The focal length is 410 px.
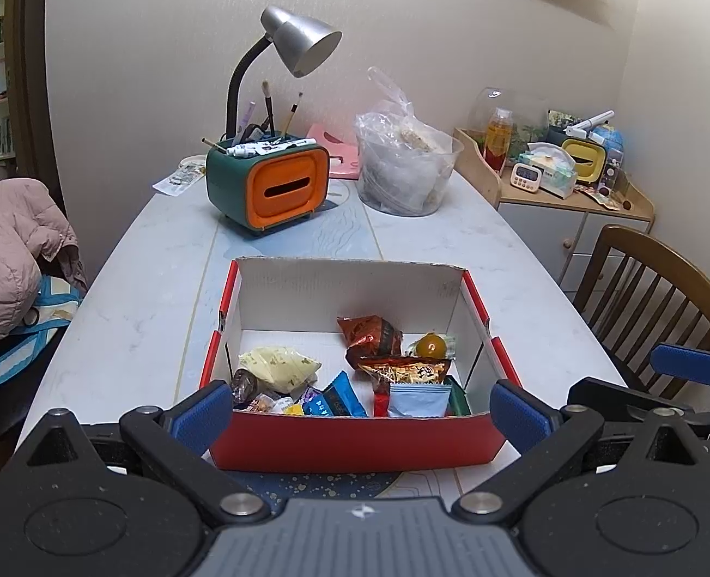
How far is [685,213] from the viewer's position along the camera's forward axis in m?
0.884

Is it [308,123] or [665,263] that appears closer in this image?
[665,263]

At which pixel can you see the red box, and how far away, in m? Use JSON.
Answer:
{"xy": [356, 443], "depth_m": 0.323}

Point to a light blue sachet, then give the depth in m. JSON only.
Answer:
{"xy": [417, 400], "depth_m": 0.365}

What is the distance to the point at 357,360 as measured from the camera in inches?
16.86

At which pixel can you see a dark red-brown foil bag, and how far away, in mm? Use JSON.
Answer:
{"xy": [371, 336], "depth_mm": 444}

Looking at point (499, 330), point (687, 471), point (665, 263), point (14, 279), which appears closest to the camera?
point (687, 471)

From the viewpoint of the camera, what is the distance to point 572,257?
3.431ft

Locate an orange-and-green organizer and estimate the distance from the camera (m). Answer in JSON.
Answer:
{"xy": [268, 188], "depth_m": 0.657}

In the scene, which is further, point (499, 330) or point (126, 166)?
point (126, 166)

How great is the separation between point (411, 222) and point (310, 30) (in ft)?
1.473

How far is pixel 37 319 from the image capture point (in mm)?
810

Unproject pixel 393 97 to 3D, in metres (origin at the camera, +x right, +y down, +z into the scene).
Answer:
(0.084, -0.424, 0.836)

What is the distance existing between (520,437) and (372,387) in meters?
0.317

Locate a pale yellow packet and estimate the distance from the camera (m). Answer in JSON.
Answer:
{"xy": [279, 368], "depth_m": 0.402}

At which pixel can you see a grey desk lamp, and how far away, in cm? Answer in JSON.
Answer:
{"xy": [301, 40], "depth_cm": 70.0}

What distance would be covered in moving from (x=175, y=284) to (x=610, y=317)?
109.3cm

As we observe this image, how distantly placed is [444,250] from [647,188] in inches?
34.35

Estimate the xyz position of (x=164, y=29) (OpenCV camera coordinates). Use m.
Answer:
(-0.515, -0.693, 0.847)

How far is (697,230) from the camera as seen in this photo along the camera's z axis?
0.843m

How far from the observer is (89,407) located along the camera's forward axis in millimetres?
376

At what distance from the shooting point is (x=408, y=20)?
3.047ft

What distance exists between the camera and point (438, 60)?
3.288ft
